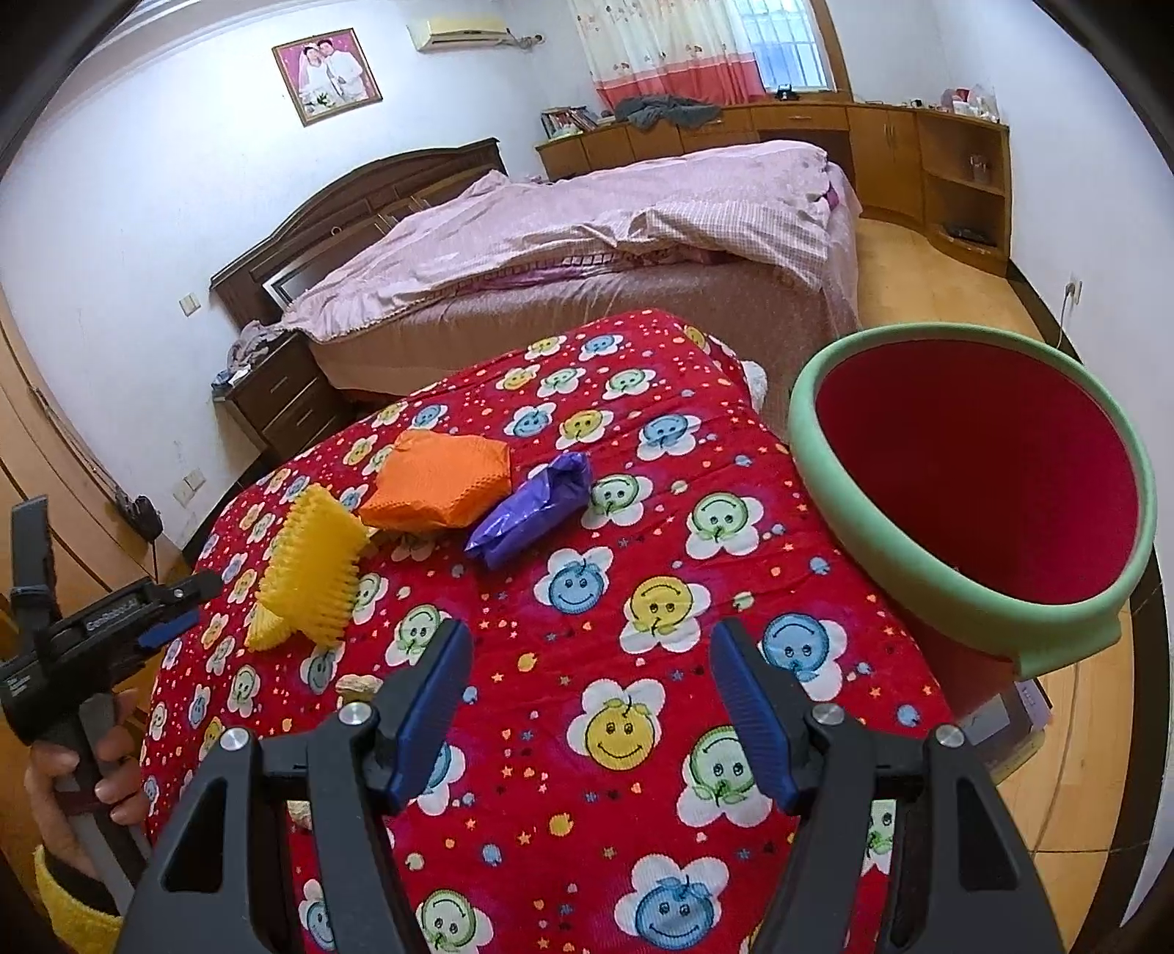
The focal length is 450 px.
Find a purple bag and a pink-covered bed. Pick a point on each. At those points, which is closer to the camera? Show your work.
Purple bag: at (533, 507), depth ≈ 22.1 cm
Pink-covered bed: at (588, 243), depth ≈ 80.8 cm
Depths: 22.1 < 80.8
Closer to the camera: purple bag
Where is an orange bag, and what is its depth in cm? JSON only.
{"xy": [441, 481], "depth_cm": 24.4}
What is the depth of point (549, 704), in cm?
17.2
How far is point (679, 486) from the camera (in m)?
0.229
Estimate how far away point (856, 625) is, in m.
0.150
